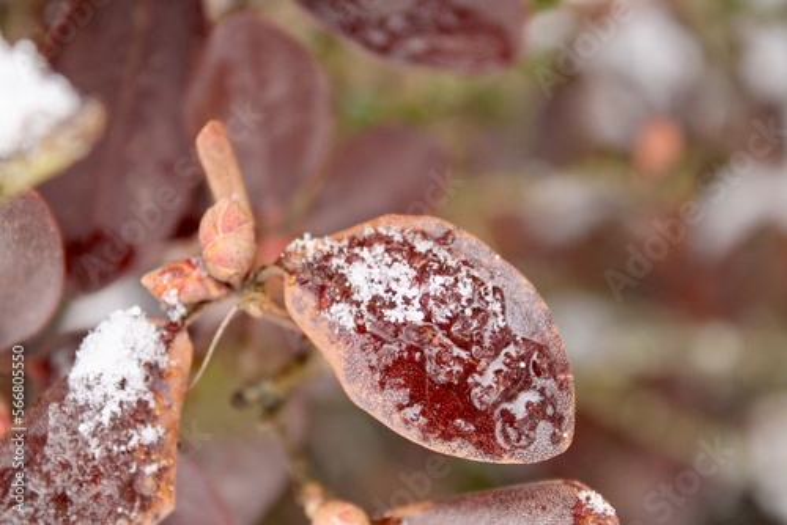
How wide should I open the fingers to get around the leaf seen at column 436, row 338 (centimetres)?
About 1.8 centimetres across.
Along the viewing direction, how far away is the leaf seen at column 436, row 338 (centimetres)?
That's 12.7 centimetres.
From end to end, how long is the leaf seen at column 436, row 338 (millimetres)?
Around 30 millimetres, longest side.
